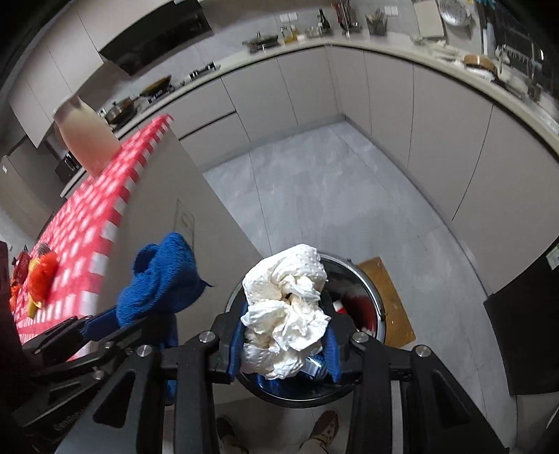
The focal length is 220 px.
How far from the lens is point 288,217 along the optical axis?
51.06 inches

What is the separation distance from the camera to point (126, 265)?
0.799 feet

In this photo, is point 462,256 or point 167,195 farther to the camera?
point 462,256

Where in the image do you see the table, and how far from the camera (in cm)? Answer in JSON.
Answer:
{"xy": [105, 213], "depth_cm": 24.1}

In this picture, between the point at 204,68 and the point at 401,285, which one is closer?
the point at 401,285

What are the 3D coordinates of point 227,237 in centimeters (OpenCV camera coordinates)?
(-19.7, -0.5, 75.3)

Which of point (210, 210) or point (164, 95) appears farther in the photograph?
point (164, 95)

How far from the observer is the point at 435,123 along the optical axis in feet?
2.174

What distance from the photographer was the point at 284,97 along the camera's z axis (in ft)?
4.770

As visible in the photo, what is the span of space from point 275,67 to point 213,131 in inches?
28.77

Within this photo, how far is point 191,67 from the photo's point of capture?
137.6cm

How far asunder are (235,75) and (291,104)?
52.3 centimetres

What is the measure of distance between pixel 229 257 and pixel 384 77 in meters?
1.179

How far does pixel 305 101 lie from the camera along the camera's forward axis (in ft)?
4.946

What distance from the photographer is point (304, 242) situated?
1.171 meters

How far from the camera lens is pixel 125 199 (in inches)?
10.98

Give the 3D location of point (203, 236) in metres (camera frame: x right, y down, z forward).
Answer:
(-0.215, -0.005, 0.561)

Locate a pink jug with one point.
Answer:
(87, 143)

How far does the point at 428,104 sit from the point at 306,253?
1.023 metres
